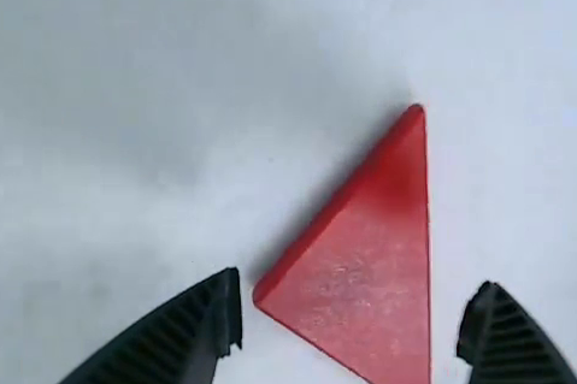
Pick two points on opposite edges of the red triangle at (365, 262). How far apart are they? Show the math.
True size: about 5.0 cm
Endpoints: (275, 264), (427, 262)
Apparent size = sqrt((427 - 275)^2 + (264 - 262)^2) = 152 px
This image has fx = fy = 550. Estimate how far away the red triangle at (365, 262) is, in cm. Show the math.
Depth = focal length * true size / apparent size = 550 * 5.0 / 152 = 18.1 cm
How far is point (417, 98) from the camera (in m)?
0.165
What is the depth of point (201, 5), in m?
0.127
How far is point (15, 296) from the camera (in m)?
0.152
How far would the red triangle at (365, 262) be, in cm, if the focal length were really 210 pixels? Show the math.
Depth = focal length * true size / apparent size = 210 * 5.0 / 152 = 6.9 cm
